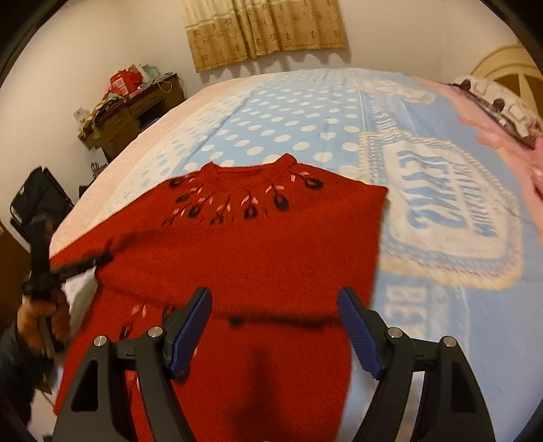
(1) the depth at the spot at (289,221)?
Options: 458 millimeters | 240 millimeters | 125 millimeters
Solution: 240 millimeters
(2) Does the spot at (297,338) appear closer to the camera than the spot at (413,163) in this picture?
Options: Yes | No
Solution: Yes
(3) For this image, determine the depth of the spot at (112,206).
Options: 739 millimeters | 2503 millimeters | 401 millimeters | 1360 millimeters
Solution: 401 millimeters
